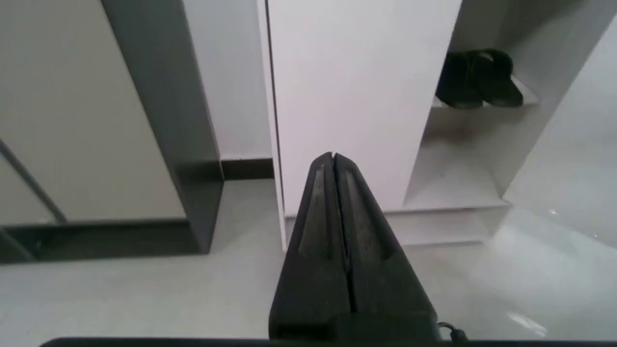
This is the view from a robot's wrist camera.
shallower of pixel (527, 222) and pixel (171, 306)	pixel (171, 306)
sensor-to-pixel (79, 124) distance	49.9 cm
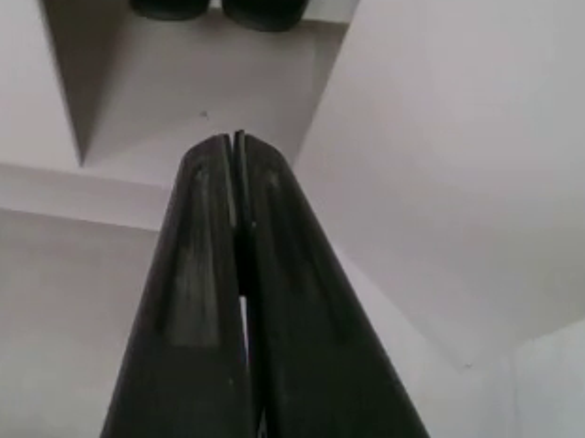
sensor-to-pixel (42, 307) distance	80.1 cm
